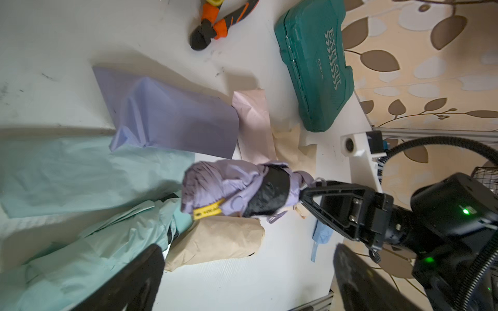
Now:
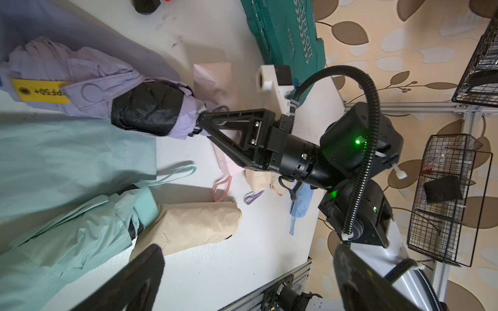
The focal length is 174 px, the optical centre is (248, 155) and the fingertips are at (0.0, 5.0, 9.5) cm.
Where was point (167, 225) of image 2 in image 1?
[199, 235]
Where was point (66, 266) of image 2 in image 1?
[118, 260]
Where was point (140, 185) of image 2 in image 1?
[179, 194]
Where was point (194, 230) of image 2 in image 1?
[221, 242]
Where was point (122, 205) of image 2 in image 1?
[165, 211]
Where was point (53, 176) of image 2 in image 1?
[116, 180]
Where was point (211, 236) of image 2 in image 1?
[235, 251]
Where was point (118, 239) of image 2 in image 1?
[159, 242]
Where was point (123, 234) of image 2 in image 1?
[163, 238]
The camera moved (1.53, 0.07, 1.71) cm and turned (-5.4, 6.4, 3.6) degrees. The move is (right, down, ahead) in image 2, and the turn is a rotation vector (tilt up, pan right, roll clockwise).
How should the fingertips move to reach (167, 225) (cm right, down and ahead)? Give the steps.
Same point in image 1: (199, 235)
Lens distortion: small
Corrected for the turn = (199, 235) rotated by (5.4, -6.4, -3.6) degrees = (184, 222)
Shift in x = 184 - 167 = 17 px
Pixels from centre = 184 - 248 = -64 px
Depth = (focal length × move right - pixels from centre × move ahead) / shift = (174 × 1.53 - (-64) × 1.71) / 17 = (266.22 - (-109.44)) / 17 = 375.66 / 17 = 22.1 cm
Right of the camera ≈ -10.3 cm
Down from the camera ≈ 8.5 cm
Offset = (right, down, depth) - fingertips = (-10.3, 8.5, 22.1) - (0.0, 5.0, 9.5) = (-10.3, 3.5, 12.6) cm
Between the fingers? no
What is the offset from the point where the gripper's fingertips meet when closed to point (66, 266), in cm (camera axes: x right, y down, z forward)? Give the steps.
Same point in image 1: (118, 260)
Lens distortion: small
Corrected for the turn = (118, 260) rotated by (5.4, -6.4, -3.6) degrees = (100, 256)
Shift in x = 100 - 66 = 34 px
Pixels from centre = 100 - 248 = -148 px
Depth = (focal length × move right - pixels from centre × move ahead) / shift = (174 × 1.53 - (-148) × 1.71) / 34 = (266.22 - (-253.08)) / 34 = 519.3 / 34 = 15.3 cm
Right of the camera ≈ -16.1 cm
Down from the camera ≈ 9.2 cm
Offset = (right, down, depth) - fingertips = (-16.1, 9.2, 15.3) - (0.0, 5.0, 9.5) = (-16.1, 4.2, 5.8) cm
Between the fingers? no
